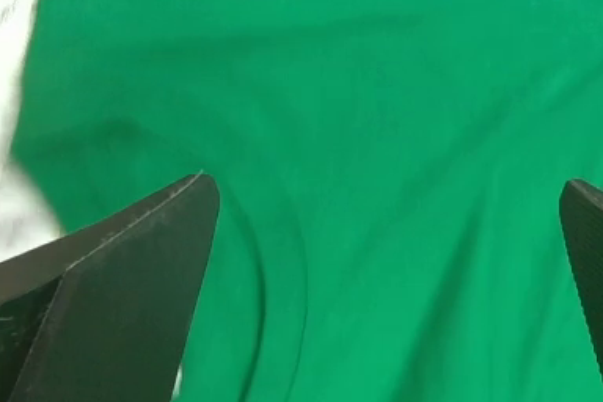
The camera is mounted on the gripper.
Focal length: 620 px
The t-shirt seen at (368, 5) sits 15.7 cm from the gripper's fingertips.
